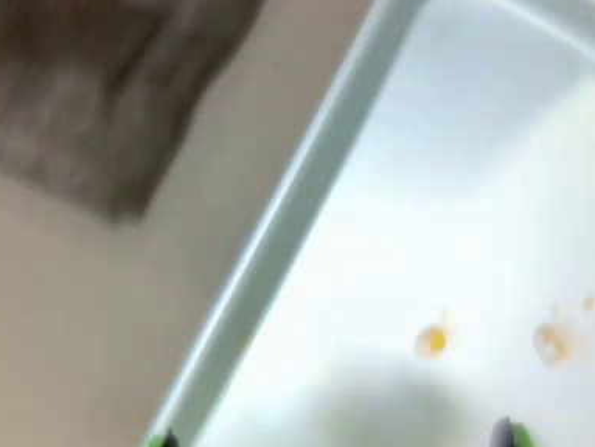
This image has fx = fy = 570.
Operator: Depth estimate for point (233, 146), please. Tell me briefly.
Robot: From the viewpoint of this photo, point (233, 146) is 25.5 centimetres away.
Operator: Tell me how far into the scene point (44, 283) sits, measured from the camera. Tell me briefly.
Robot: The distance from the camera to point (44, 283) is 25.2 centimetres.
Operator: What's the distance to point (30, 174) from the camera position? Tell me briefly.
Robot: Seen from the camera, point (30, 174) lies at a depth of 25.3 centimetres.
